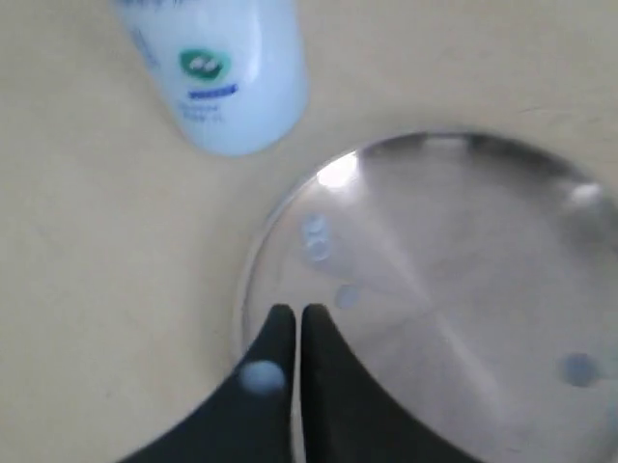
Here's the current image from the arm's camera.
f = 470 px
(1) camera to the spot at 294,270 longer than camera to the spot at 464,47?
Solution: No
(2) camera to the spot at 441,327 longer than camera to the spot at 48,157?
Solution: No
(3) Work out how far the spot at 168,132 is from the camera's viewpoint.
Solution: 336 millimeters
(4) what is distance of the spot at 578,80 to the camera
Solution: 299 millimeters
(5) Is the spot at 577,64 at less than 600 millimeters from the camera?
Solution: Yes
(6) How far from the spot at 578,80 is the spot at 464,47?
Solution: 73 millimeters
